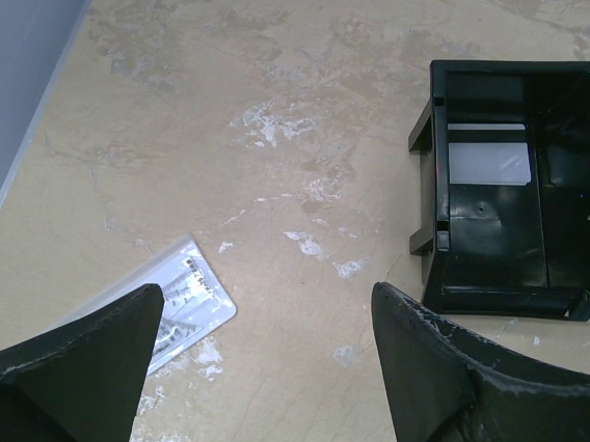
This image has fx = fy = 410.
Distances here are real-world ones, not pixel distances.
the spot at pixel (306,209) / the spot at pixel (567,142) distance - 205 millimeters
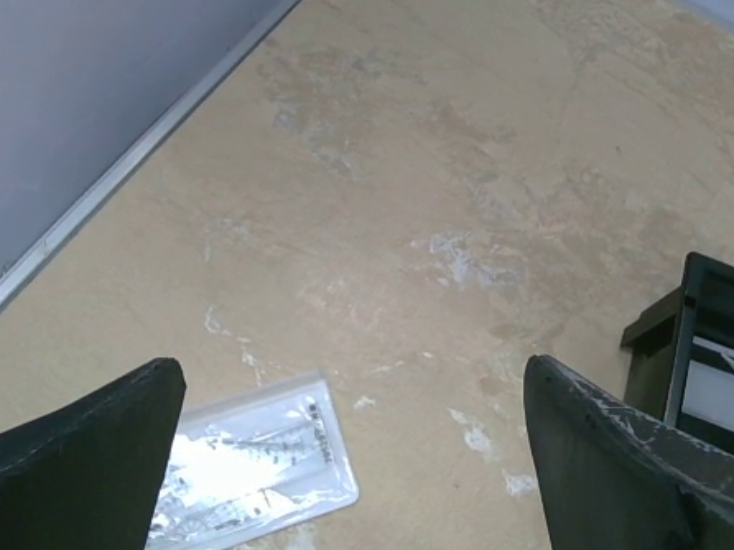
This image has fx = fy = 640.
the spot at pixel (56,305) / the spot at pixel (275,302) distance - 135 millimeters
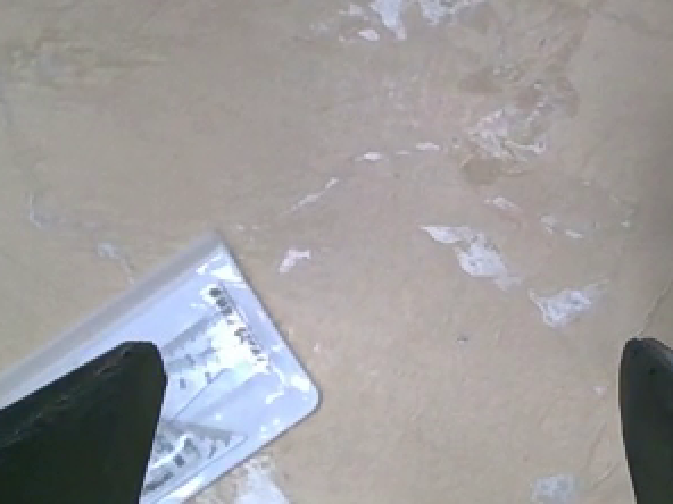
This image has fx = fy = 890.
the spot at pixel (1,239) / the spot at pixel (276,391) distance - 133 millimeters
